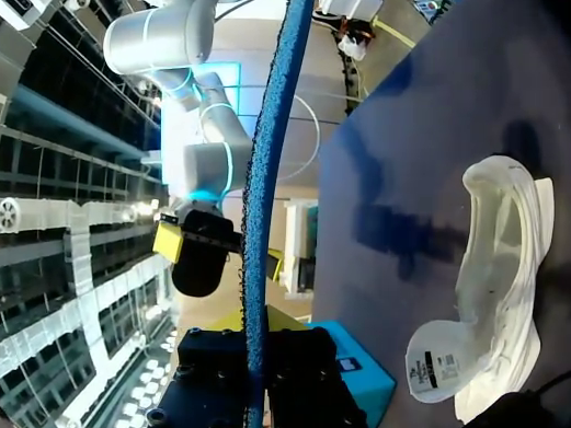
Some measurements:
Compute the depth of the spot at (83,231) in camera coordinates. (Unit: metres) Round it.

3.17 metres

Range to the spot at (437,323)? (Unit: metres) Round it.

0.15 metres

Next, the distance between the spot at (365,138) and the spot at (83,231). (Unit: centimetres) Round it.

481 centimetres

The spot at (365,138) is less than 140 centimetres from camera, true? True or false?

true

